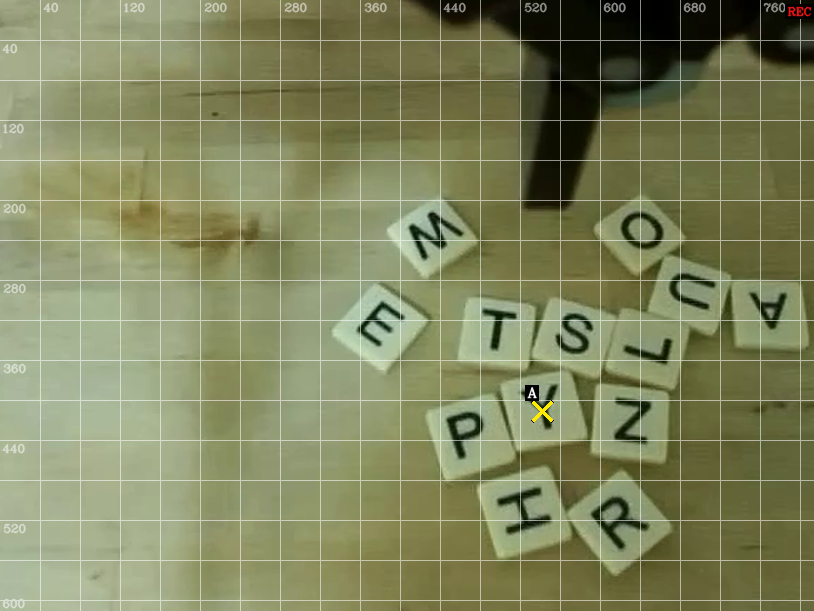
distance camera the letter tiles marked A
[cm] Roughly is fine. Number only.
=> 26
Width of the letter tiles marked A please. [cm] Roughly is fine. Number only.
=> 2
